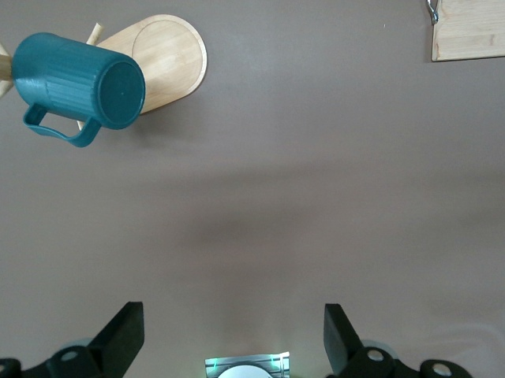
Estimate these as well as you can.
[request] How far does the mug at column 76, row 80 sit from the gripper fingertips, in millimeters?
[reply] Around 257 millimeters
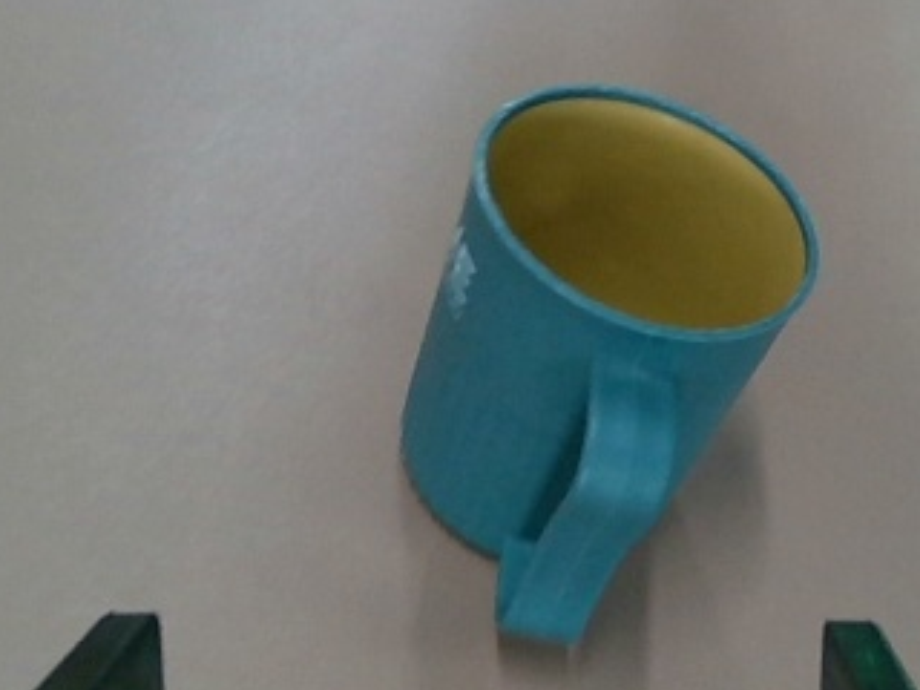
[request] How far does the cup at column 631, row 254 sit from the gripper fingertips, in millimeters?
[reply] Around 141 millimeters
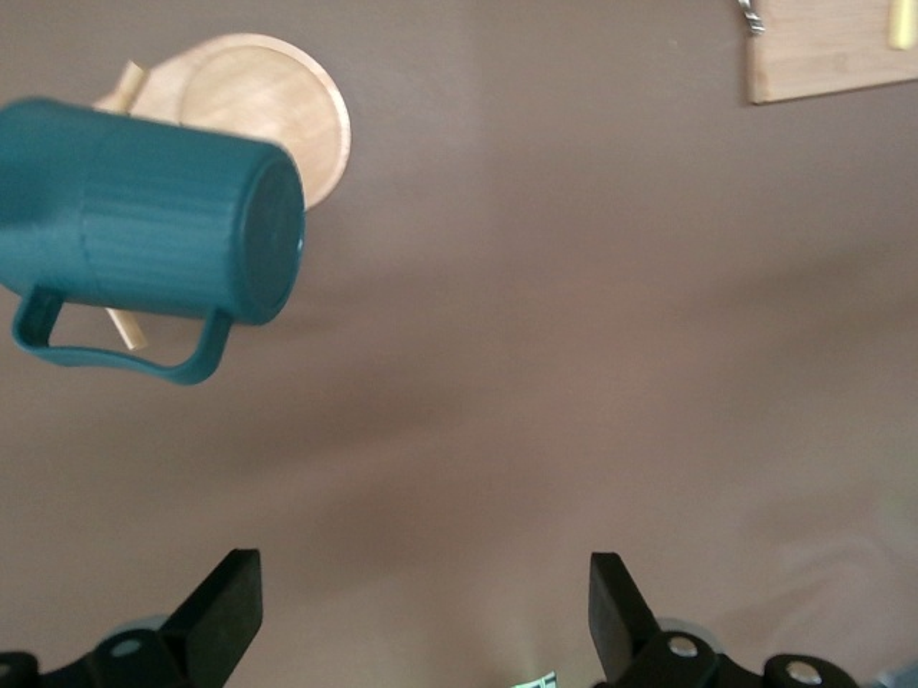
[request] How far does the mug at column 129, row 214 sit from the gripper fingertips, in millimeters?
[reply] Around 157 millimeters
